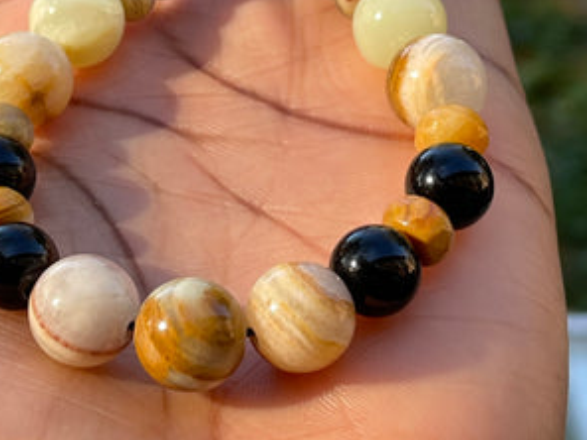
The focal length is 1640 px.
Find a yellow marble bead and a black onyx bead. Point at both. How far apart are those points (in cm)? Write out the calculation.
Yellow marble bead: pixel (189, 333), depth ≈ 17.4 cm
Black onyx bead: pixel (377, 268), depth ≈ 18.1 cm
Difference in the image plane ≈ 2.2 cm
Depth difference = 18.1 - 17.4 = 0.7 cm
Straight-line distance = √(difference in the image plane² + depth difference²) = √(2.2² + 0.7²) = 2.3 cm
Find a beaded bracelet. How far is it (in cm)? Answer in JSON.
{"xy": [284, 294], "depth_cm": 18.1}
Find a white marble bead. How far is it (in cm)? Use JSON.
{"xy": [84, 310], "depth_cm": 17.7}
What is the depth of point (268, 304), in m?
0.181
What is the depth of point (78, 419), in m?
0.171
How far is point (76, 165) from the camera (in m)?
0.204
